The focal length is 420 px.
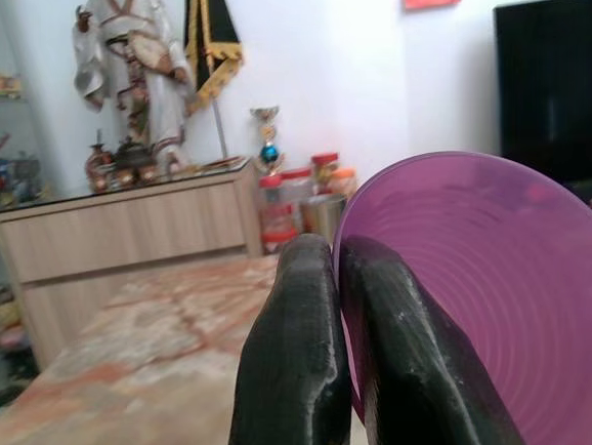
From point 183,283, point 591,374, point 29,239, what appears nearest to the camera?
point 591,374

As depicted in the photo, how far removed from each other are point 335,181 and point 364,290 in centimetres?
131.0

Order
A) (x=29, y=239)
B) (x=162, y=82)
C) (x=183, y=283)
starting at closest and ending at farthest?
(x=183, y=283), (x=29, y=239), (x=162, y=82)

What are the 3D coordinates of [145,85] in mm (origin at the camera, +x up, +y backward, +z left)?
(392, -1187, 431)

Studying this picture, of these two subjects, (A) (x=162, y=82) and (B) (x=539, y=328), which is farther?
(A) (x=162, y=82)

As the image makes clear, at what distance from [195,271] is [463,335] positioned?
79.1 centimetres

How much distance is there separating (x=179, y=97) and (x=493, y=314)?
1.280 meters

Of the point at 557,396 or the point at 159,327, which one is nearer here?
the point at 557,396

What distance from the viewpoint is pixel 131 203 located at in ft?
3.086

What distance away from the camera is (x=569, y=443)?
0.101m

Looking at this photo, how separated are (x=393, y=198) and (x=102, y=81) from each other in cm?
125.6

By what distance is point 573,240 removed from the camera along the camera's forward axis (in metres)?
0.117

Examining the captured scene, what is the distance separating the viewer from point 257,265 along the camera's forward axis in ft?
2.627

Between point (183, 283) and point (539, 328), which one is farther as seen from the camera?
point (183, 283)

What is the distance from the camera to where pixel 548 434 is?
4.18 inches

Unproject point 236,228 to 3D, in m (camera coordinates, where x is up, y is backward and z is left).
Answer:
(-0.013, -0.966, 0.139)

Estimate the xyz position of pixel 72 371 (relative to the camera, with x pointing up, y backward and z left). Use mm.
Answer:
(-181, -502, 272)

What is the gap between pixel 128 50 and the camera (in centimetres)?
115.9

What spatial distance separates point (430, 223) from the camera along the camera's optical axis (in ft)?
0.438

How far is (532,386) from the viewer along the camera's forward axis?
11.8cm

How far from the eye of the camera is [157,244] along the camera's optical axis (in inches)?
38.05

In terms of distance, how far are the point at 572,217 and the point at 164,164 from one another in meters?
1.181

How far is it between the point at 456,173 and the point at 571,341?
0.056m
